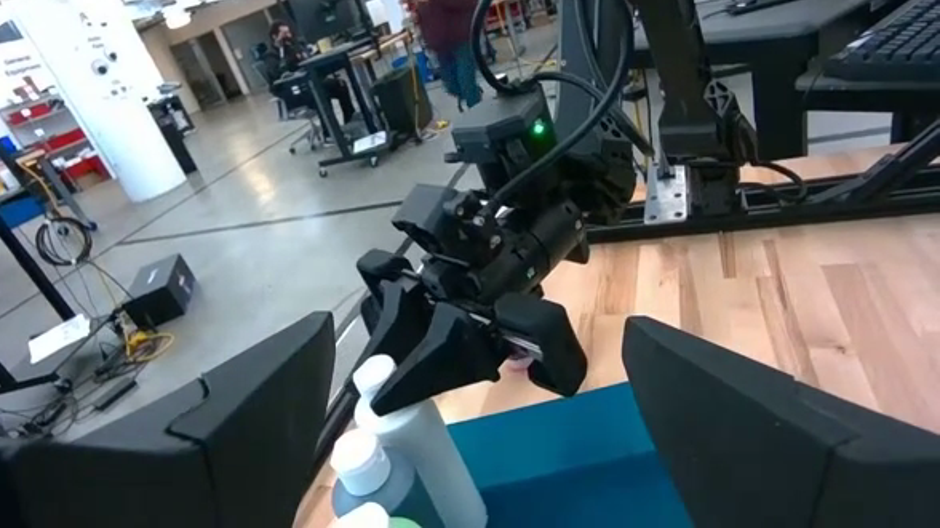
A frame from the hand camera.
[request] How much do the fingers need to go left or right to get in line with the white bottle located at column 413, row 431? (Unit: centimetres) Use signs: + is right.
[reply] -2.3
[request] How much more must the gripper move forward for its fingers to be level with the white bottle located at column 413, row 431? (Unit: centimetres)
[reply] 16.2
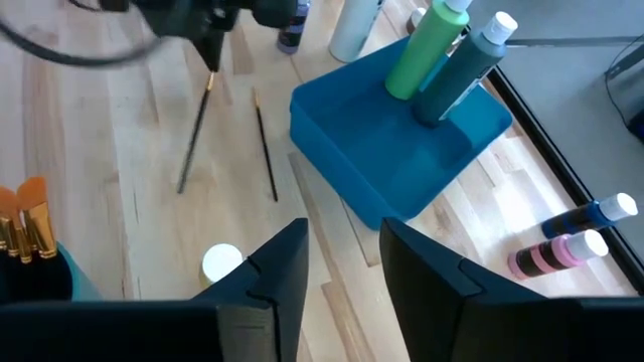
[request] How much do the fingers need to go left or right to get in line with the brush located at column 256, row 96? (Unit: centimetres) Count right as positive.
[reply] -9.4
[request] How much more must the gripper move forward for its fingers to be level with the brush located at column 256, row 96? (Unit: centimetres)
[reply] 33.4
